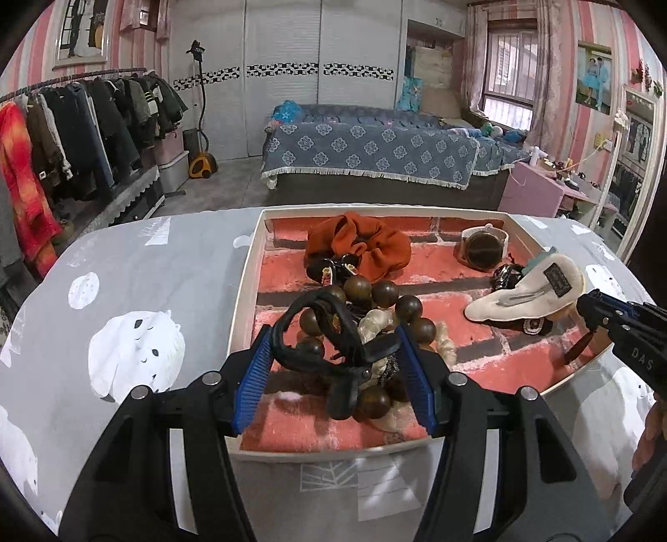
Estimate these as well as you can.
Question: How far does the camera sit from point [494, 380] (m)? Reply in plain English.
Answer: Around 0.15 m.

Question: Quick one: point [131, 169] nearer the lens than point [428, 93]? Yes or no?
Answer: yes

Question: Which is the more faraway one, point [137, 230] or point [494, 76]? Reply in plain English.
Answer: Probably point [494, 76].

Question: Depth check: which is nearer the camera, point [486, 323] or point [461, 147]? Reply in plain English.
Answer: Point [486, 323] is closer to the camera.

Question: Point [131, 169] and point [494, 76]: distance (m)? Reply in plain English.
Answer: Approximately 4.16 m.

